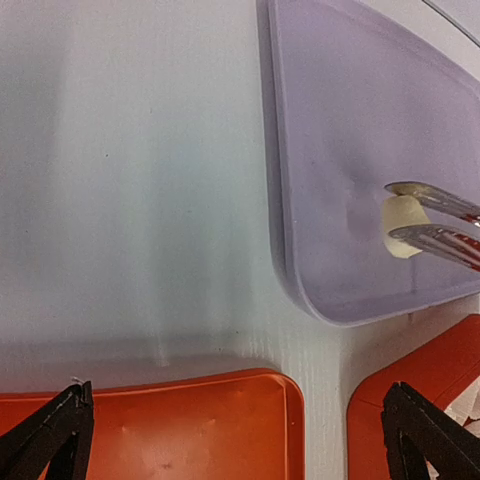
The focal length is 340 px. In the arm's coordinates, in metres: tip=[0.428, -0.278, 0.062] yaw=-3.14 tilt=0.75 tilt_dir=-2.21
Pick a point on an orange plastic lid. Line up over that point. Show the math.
Orange plastic lid: pixel (229, 425)
Spot straight below the gripper: (181, 370)
Gap right in the image ~ 0.022 m
Gap up in the image ~ -0.031 m
Image right, in the arm's axes = (cos(yaw), sin(yaw)) = (cos(-3.14), sin(-3.14)) = (-1.000, -0.002)
Image up, in the arm's axes = (-sin(yaw), cos(yaw)) = (0.002, -1.000)
Move = gap right * image right + gap up * image up = 0.022 * (-1.000, -0.002) + (-0.031) * (0.002, -1.000) = (-0.022, 0.031) m
Target = tip + move = (0.428, -0.278) + (-0.022, 0.031) = (0.406, -0.247) m
Length of the move = sqrt((-0.022)**2 + 0.031**2) = 0.038 m
Already lined up (within 0.02 m)? 0.038 >= 0.02, so no
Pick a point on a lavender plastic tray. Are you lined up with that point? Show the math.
Lavender plastic tray: pixel (378, 110)
Spot straight below the gripper: (181, 370)
Gap right in the image ~ 0.129 m
Gap up in the image ~ 0.151 m
Image right, in the arm's axes = (cos(yaw), sin(yaw)) = (cos(-3.14), sin(-3.14)) = (-1.000, -0.002)
Image up, in the arm's axes = (-sin(yaw), cos(yaw)) = (0.002, -1.000)
Move = gap right * image right + gap up * image up = 0.129 * (-1.000, -0.002) + 0.151 * (0.002, -1.000) = (-0.129, -0.151) m
Target = tip + move = (0.428, -0.278) + (-0.129, -0.151) = (0.299, -0.429) m
Length of the move = sqrt((-0.129)**2 + (-0.151)**2) = 0.199 m
Lined up (within 0.02 m)? 0.199 >= 0.02, so no
